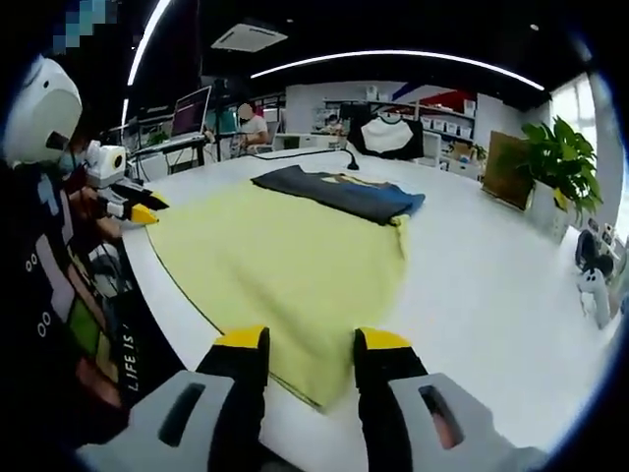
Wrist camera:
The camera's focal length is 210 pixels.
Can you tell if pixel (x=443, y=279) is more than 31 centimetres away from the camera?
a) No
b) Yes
a) No
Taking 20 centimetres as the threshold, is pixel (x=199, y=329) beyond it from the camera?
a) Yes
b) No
b) No
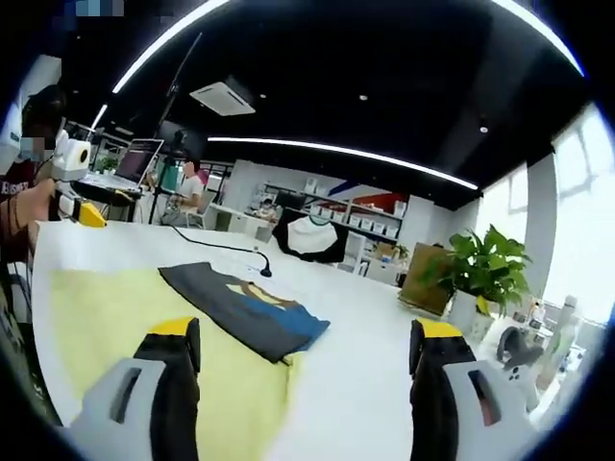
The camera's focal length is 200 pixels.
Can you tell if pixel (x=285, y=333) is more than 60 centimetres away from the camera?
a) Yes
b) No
b) No
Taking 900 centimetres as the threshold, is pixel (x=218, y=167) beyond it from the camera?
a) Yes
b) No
b) No
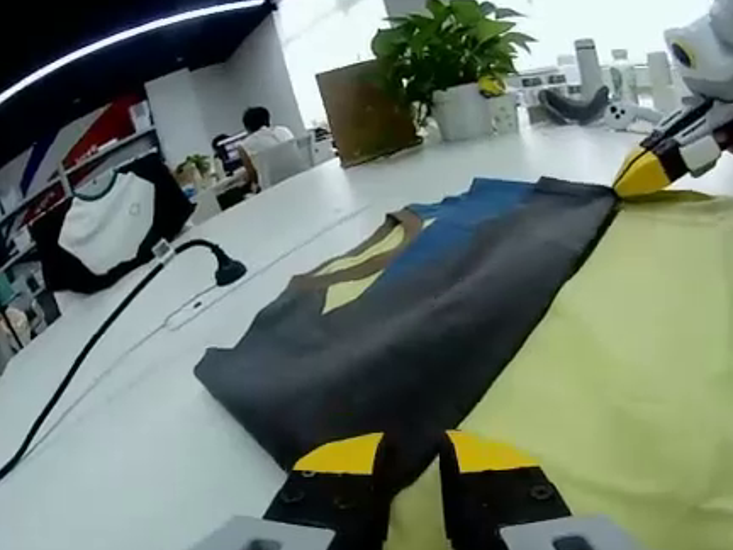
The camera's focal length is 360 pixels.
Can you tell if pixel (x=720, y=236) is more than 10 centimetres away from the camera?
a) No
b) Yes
b) Yes
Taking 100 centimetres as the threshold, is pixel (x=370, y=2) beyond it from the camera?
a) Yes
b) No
a) Yes
